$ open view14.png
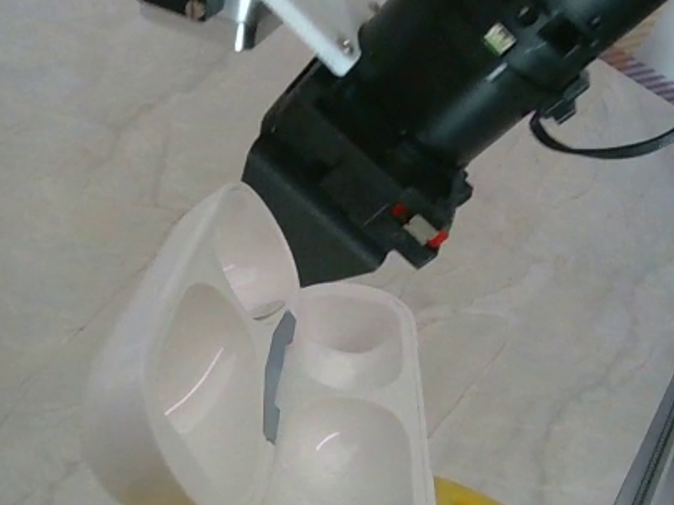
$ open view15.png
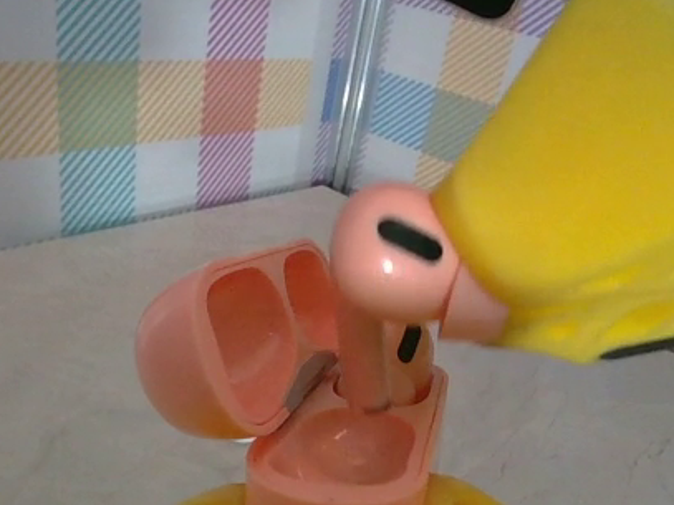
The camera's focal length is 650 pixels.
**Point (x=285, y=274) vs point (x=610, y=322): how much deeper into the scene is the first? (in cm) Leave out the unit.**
2.3

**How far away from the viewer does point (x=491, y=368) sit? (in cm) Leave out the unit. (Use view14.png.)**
36.5

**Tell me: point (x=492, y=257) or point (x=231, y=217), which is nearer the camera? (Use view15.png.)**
point (x=492, y=257)

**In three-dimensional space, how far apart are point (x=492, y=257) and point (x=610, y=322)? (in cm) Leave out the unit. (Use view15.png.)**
2.3

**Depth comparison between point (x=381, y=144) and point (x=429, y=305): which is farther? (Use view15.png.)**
point (x=381, y=144)

